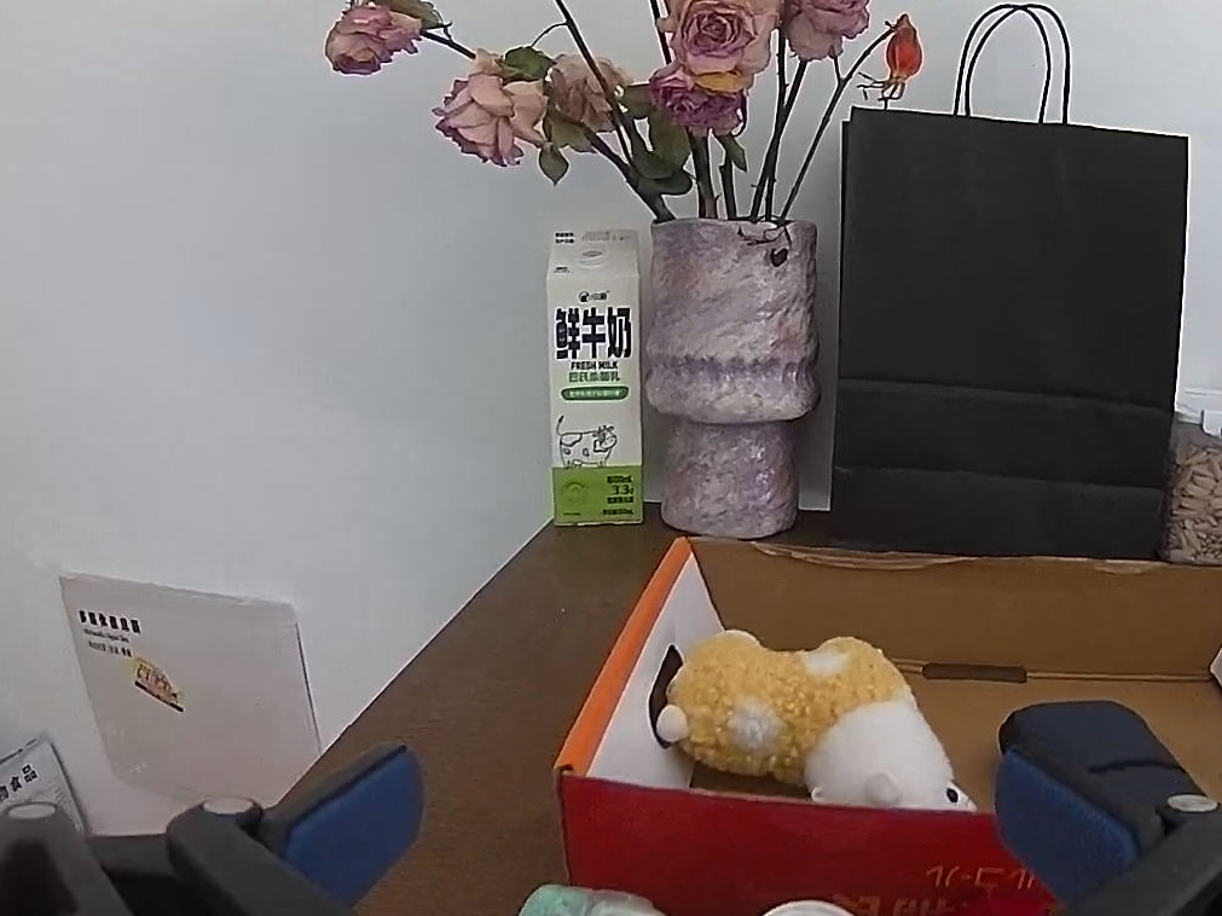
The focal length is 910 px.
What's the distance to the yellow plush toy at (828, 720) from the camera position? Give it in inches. 14.0
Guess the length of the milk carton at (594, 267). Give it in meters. 0.233
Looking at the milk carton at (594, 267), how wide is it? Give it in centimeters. 6.8
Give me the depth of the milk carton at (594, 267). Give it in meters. 0.672
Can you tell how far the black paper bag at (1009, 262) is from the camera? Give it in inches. 23.9
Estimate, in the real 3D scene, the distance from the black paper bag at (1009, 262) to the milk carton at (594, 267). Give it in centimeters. 31.2
